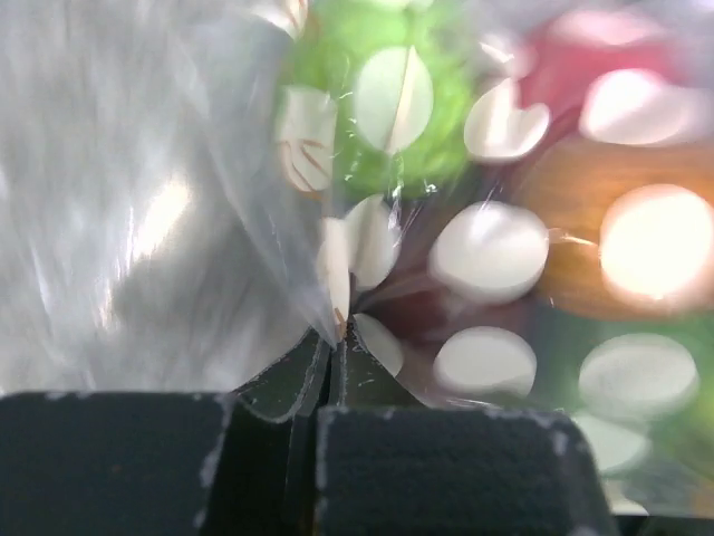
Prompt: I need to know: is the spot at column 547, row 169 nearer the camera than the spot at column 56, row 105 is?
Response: Yes

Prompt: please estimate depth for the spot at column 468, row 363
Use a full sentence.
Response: Along the camera's viewing axis, the spot at column 468, row 363 is 5.6 in out.

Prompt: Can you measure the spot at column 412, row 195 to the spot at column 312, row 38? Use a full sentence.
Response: As the crow flies, the spot at column 412, row 195 to the spot at column 312, row 38 is 2.5 in.

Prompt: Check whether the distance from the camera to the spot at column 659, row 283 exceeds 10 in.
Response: No

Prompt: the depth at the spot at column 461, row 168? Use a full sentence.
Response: The depth of the spot at column 461, row 168 is 5.5 in.

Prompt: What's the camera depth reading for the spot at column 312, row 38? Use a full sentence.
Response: The z-distance from the camera to the spot at column 312, row 38 is 5.7 in.

